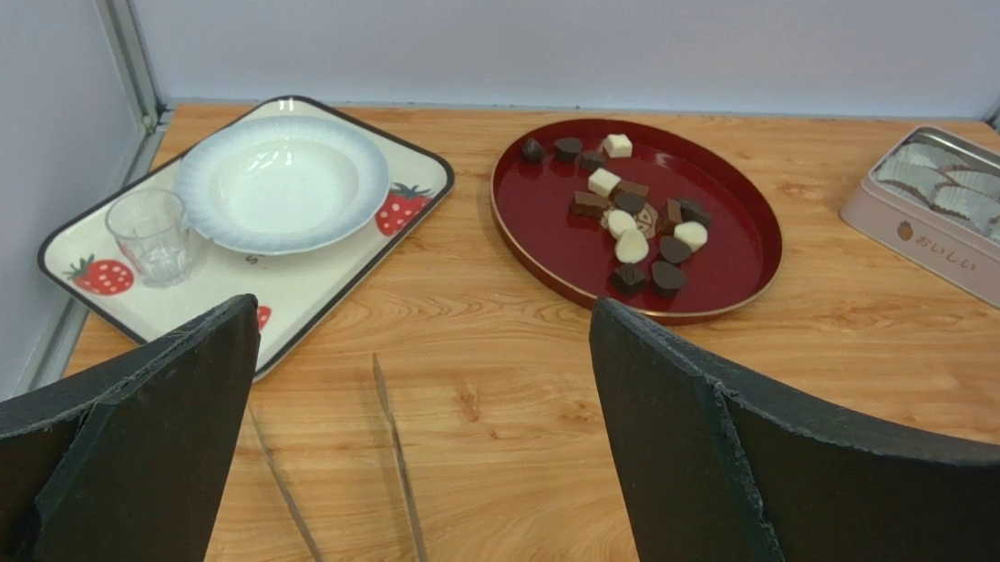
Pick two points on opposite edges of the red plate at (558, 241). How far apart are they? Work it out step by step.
True size ≈ 29.7 cm
Edge pixels: (491, 192), (782, 248)
Size in the image = sqrt((782 - 491)^2 + (248 - 192)^2) = 296 px
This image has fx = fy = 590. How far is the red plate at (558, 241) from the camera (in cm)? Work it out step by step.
Depth = focal length * true size / size in the image = 590 * 29.7 / 296 = 59.2 cm
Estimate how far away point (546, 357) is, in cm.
50.7
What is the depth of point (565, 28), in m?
0.725
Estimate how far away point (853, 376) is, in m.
0.513
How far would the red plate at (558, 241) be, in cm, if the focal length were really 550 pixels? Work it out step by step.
Depth = focal length * true size / size in the image = 550 * 29.7 / 296 = 55.2 cm
